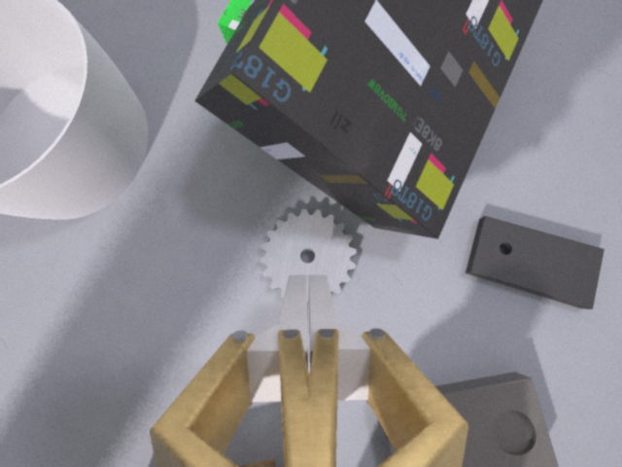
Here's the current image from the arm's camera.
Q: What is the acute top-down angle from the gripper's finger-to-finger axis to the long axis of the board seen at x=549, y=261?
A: 19°
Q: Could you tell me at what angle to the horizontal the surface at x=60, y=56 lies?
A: 81°
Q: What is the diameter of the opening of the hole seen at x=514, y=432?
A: 1.9 cm
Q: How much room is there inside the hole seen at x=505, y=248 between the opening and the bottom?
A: 0.6 cm
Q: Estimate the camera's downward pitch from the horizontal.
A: 77°
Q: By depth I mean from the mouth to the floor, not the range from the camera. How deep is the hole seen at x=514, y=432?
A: 0.4 cm
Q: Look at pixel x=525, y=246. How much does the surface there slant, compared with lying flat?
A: 0°
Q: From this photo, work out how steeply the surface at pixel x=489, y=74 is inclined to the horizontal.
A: 42°
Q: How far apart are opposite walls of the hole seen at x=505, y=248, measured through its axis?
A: 0.7 cm
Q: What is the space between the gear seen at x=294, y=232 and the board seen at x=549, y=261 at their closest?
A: 6.1 cm
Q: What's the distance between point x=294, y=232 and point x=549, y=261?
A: 13.6 cm
